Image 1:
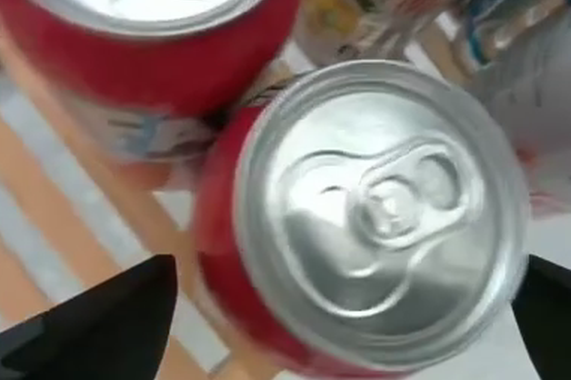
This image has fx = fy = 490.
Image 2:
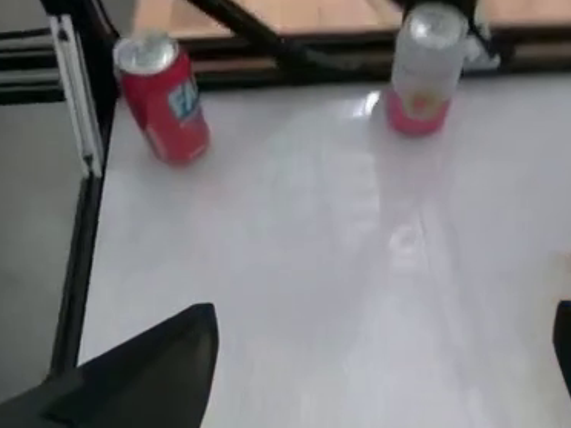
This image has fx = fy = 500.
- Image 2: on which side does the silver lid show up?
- Left
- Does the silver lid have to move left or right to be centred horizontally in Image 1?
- Left
